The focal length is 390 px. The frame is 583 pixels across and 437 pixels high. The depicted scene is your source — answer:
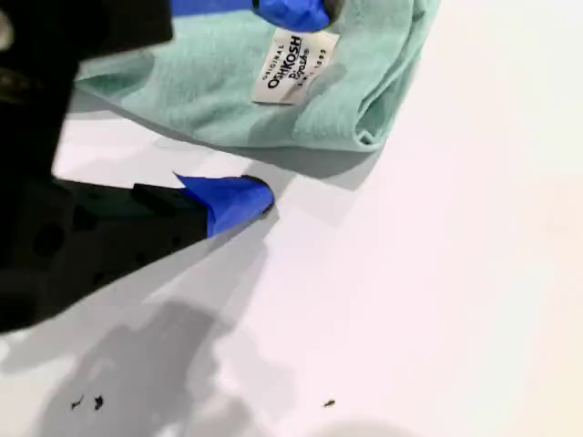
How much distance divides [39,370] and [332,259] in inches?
3.59

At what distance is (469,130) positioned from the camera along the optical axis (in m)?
0.123

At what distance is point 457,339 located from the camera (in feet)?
0.307

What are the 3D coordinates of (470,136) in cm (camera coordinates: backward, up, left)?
(-12.2, 2.5, -4.9)

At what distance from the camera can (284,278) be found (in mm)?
112

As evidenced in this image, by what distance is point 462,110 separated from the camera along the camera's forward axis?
12.8 centimetres

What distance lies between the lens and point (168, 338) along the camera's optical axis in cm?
11.2

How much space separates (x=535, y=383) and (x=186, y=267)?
96 mm

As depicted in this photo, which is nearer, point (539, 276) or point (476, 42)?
point (539, 276)

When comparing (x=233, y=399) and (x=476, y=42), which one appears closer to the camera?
(x=233, y=399)

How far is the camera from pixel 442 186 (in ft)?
0.379

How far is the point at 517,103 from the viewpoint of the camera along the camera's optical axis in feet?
0.409

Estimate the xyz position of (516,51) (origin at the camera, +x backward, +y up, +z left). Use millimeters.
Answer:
(-136, 59, -69)

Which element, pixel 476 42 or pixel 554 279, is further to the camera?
pixel 476 42

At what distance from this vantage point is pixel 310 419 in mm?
92

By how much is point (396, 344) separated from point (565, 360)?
0.116ft

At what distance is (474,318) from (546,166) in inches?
2.05

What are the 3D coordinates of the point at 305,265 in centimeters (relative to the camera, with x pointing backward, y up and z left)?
(-11.3, -1.7, 0.2)

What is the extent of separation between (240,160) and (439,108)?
0.230 feet

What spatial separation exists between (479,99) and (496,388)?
0.093 m

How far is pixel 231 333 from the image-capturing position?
10.8cm
